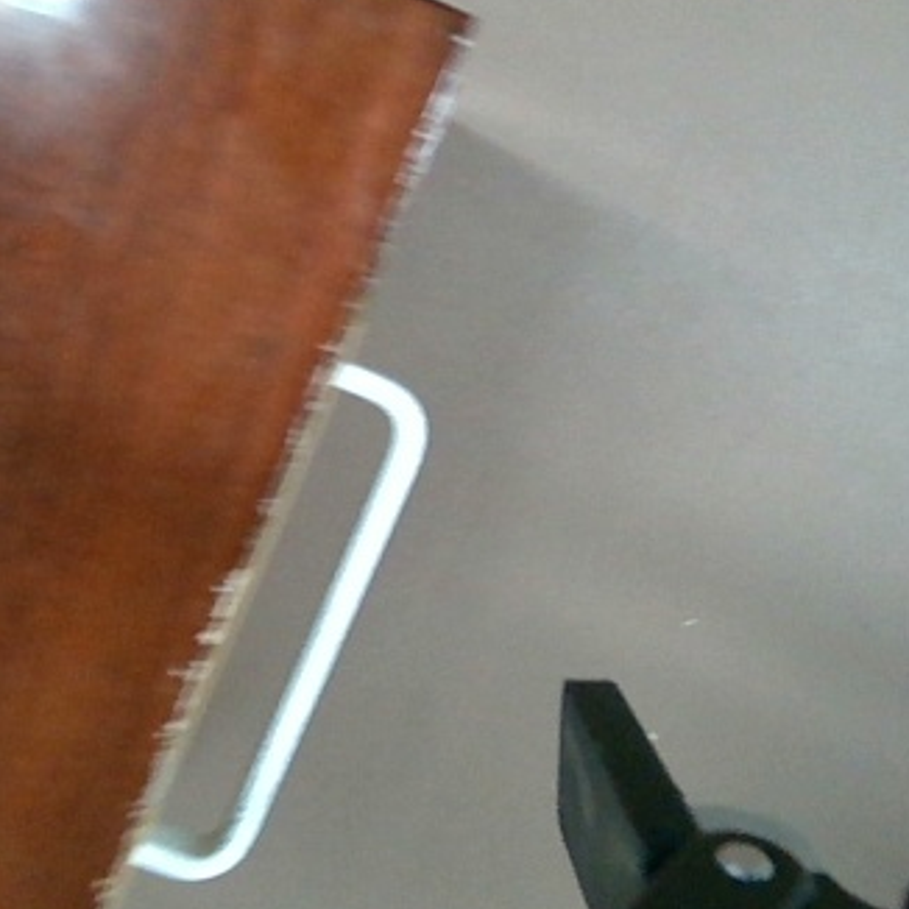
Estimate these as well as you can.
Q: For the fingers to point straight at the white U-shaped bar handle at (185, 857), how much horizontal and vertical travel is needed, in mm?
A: 28 to the left / 116 down
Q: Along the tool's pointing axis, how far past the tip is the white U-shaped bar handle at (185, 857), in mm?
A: 158
